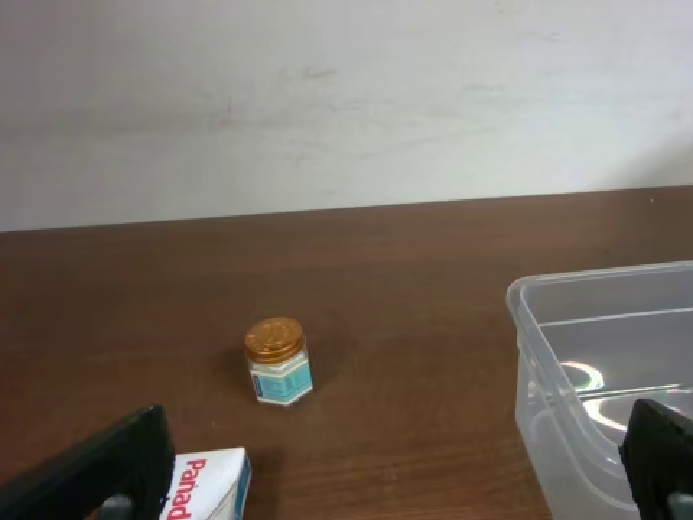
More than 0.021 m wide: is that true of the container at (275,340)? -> Yes.
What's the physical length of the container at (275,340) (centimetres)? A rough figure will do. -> 6 cm.
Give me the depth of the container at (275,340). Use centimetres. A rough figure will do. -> 31 cm.
